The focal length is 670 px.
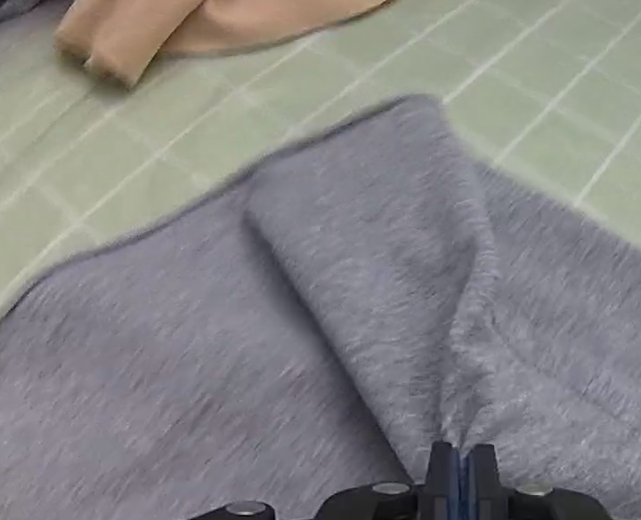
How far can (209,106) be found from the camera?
0.299m

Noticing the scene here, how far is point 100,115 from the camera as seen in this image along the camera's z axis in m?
0.299

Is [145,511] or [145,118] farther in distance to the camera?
[145,118]

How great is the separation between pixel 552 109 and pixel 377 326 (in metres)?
0.156

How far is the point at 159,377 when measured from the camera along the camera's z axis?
0.218 m

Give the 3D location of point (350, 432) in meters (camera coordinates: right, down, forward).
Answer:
(0.008, 0.053, 0.203)

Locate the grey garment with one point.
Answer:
(305, 359)

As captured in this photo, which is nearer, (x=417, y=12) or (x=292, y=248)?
(x=292, y=248)

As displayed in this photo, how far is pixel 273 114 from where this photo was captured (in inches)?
11.63

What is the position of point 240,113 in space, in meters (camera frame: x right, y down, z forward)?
(-0.037, -0.066, 0.296)

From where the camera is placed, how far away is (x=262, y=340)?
225 mm

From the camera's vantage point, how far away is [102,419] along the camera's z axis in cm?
21.2

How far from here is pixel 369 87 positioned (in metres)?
0.304

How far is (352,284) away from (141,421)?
8.4 cm

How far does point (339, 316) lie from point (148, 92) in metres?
0.161

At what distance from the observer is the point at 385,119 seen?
27.2cm

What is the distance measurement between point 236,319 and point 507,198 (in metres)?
0.115

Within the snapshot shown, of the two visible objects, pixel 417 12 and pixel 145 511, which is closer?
pixel 145 511
